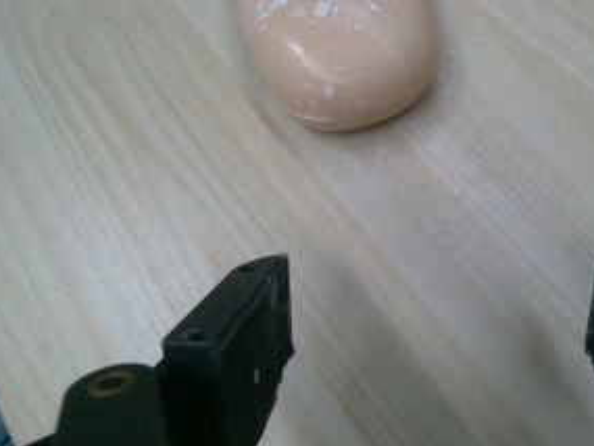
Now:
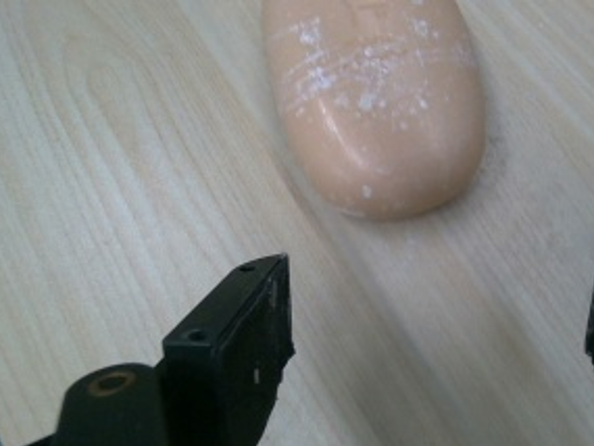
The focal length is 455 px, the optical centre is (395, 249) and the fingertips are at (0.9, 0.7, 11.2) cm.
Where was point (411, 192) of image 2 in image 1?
[371, 89]
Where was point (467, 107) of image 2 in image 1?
[416, 9]
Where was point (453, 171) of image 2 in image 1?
[408, 67]
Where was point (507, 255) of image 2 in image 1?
[473, 154]
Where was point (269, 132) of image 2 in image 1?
[240, 73]
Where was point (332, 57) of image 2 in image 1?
out of view
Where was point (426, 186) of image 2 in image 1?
[384, 82]
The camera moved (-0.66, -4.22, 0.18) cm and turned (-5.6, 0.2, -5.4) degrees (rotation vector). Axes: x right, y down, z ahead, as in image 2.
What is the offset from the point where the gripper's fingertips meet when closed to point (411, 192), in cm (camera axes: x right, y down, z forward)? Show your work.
In image 1: (371, 89)
Lens distortion: small
Without the rotation = (371, 89) rotated by (5.6, -0.2, 5.4) degrees = (386, 35)
Shift in y = 35 − 192 = -157 px
Pixels from centre = 35 − 249 = -214 px
Depth = (focal length × move down − pixels from centre × move ahead) ÷ shift = (455 × (-4.22) − (-214) × 0.18) ÷ (-157) = (-1920.1 − (-38.52)) ÷ (-157) = -1881.58 ÷ (-157) = 12.0 cm
Right of the camera = (x − centre x) × depth ÷ focal length = (411 − 395) × 12.0 ÷ 455 = 0.4 cm
Down from the camera = (y − centre y) × depth ÷ focal length = (192 − 249) × 12.0 ÷ 455 = -1.5 cm
Offset = (right, down, depth) − fingertips = (0.4, -1.5, 12.0) − (0.9, 0.7, 11.2) = (-0.5, -2.2, 0.8) cm
Would closing now pinch that exact spot? no
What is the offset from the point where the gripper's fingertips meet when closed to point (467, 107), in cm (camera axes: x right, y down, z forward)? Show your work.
In image 1: (416, 9)
Lens distortion: small
Without the rotation = (416, 9) rotated by (5.6, -0.2, 5.4) degrees = (442, -48)
Shift in y = -48 − 107 = -155 px
Pixels from centre = -48 − 249 = -297 px
Depth = (focal length × move down − pixels from centre × move ahead) ÷ shift = (455 × (-4.22) − (-297) × 0.18) ÷ (-155) = (-1920.1 − (-53.46)) ÷ (-155) = -1866.64 ÷ (-155) = 12.0 cm
Right of the camera = (x − centre x) × depth ÷ focal length = (467 − 395) × 12.0 ÷ 455 = 1.9 cm
Down from the camera = (y − centre y) × depth ÷ focal length = (107 − 249) × 12.0 ÷ 455 = -3.7 cm
Offset = (right, down, depth) − fingertips = (1.9, -3.7, 12.0) − (0.9, 0.7, 11.2) = (1.0, -4.4, 0.8) cm
Would closing now pinch that exact spot? no
